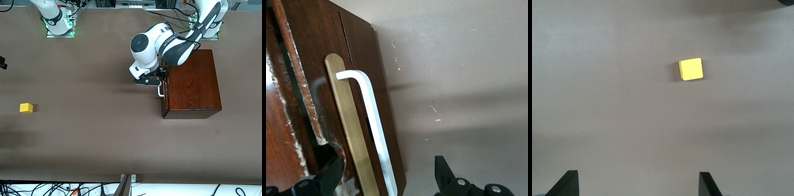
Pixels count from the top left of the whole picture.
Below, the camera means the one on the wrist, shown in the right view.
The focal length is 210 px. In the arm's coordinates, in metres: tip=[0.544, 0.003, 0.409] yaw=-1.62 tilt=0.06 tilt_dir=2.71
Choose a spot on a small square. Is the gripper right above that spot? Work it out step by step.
Small square: pixel (690, 69)
Where the gripper would land: (652, 98)
Gap right in the picture ~ 0.095 m
Gap up in the picture ~ 0.078 m
Picture right, in the arm's axes = (cos(yaw), sin(yaw)) = (cos(-1.62), sin(-1.62)) = (-0.049, -0.999)
Picture up, in the arm's axes = (-sin(yaw), cos(yaw)) = (0.999, -0.049)
Move = gap right * picture right + gap up * picture up = 0.095 * (-0.049, -0.999) + 0.078 * (0.999, -0.049) = (0.073, -0.099) m
Target = tip + move = (0.544, 0.003) + (0.073, -0.099) = (0.617, -0.096) m
Distance to move = sqrt(0.073**2 + (-0.099)**2) = 0.123 m
Lined up (within 0.02 m)? 0.123 >= 0.02, so no
